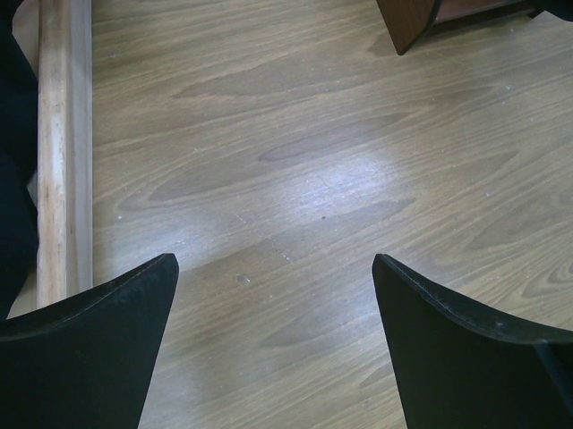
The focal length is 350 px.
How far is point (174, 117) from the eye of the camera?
29.4 centimetres

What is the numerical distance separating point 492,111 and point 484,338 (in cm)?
36.9

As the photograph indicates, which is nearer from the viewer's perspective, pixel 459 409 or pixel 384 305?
pixel 459 409

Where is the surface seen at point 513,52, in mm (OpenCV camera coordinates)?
(244, -181, 377)

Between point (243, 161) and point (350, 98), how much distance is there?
0.391ft

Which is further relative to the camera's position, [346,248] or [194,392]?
[346,248]

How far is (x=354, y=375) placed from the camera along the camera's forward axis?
0.302 meters

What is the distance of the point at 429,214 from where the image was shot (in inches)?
13.15

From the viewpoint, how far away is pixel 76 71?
0.813 ft

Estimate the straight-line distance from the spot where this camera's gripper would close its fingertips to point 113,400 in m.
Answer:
0.075

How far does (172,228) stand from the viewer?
28.4 cm

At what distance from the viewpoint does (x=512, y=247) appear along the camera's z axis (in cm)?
35.0

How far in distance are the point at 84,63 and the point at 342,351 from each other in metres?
0.313

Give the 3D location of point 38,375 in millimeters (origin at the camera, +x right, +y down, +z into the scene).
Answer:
(-50, 31, 69)

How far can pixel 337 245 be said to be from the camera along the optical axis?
0.312m

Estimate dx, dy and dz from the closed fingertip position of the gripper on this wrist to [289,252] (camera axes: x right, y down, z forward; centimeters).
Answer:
(0.7, 1.0, 15.3)

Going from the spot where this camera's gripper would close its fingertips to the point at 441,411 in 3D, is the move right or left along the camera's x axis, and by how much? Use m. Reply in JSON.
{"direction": "right", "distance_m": 0.045}

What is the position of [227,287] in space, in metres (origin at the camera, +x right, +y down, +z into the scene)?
(-0.050, 0.056, 0.288)

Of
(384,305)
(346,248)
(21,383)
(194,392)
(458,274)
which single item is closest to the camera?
(21,383)

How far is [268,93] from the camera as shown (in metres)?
0.313

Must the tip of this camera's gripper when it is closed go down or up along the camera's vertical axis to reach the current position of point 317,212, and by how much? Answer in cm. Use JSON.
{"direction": "up", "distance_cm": 2.4}

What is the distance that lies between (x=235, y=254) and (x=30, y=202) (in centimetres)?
14.5

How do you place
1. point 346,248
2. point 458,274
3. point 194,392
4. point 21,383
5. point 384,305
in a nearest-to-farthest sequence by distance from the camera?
1. point 21,383
2. point 384,305
3. point 194,392
4. point 346,248
5. point 458,274

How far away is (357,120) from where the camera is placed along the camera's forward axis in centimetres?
32.9

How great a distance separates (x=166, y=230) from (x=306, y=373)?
0.545 ft

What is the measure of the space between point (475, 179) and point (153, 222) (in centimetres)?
30.7
